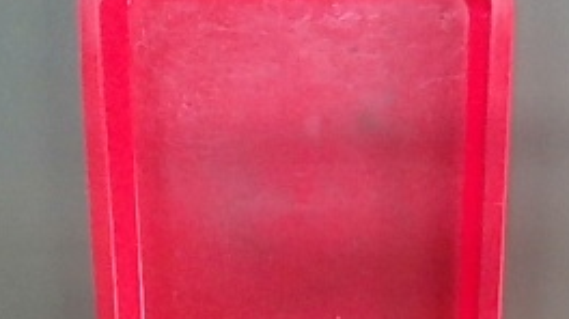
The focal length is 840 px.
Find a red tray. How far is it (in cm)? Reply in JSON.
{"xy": [298, 113], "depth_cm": 54.6}
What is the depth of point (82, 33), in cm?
50.6
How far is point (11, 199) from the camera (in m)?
0.557
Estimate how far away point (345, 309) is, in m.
0.575
